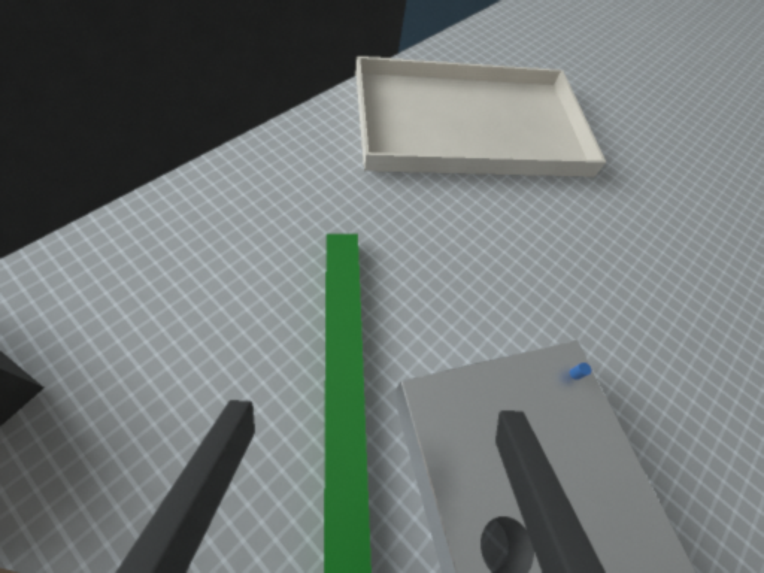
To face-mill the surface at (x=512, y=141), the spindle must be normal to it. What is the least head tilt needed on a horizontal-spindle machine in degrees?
about 90 degrees
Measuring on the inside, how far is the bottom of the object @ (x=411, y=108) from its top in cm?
about 1 cm
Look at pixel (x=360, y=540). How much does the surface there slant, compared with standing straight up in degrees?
about 90 degrees
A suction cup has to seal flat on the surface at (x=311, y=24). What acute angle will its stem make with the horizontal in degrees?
about 0 degrees
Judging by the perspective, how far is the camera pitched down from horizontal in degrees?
about 60 degrees
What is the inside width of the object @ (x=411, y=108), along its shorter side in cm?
about 9 cm
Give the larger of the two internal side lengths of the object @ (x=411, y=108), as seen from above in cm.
about 15 cm
